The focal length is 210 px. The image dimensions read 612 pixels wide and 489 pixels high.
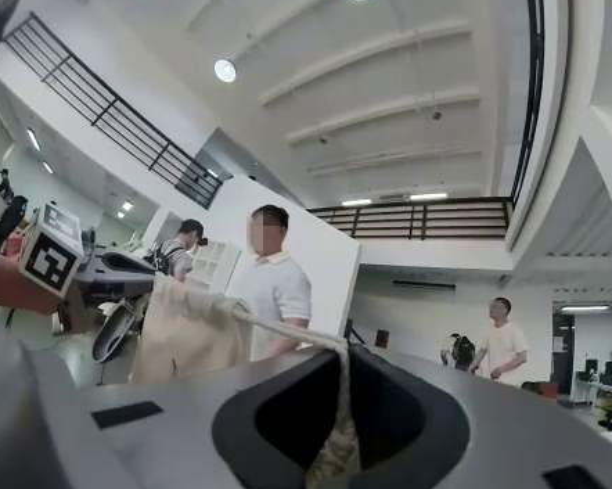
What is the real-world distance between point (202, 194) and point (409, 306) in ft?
18.762

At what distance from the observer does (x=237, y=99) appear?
541.1 centimetres

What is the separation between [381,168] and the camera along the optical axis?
20.633 ft

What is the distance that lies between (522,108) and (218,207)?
23.033ft

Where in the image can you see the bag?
[187,333]

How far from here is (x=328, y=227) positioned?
7.701 feet

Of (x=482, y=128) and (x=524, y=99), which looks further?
(x=482, y=128)

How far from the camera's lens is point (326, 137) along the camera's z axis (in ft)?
18.373

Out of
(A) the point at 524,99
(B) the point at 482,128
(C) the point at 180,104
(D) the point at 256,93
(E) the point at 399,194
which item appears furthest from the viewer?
(E) the point at 399,194

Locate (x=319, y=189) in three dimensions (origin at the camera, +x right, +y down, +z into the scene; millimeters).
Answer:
(504, -2284, 8508)

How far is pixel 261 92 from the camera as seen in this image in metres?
5.304

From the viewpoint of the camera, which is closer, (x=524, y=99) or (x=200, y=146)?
(x=524, y=99)

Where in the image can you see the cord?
(345, 381)

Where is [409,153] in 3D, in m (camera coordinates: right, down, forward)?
(2.897, -2.686, 5.288)

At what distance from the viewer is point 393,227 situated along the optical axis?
3676 millimetres

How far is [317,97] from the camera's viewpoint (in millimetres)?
5003

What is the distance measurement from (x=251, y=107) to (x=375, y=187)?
4954 millimetres

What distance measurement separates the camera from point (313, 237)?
241.8cm

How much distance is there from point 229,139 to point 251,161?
102.0 centimetres
